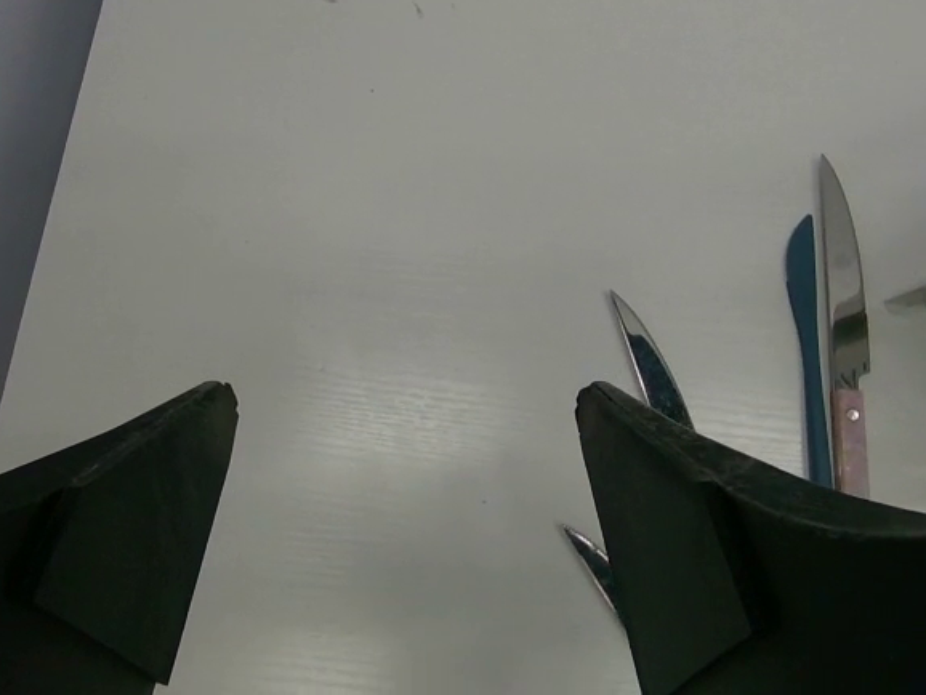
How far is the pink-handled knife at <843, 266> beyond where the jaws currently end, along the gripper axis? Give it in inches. 5.1
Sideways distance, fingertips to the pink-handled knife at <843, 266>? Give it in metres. right 0.210
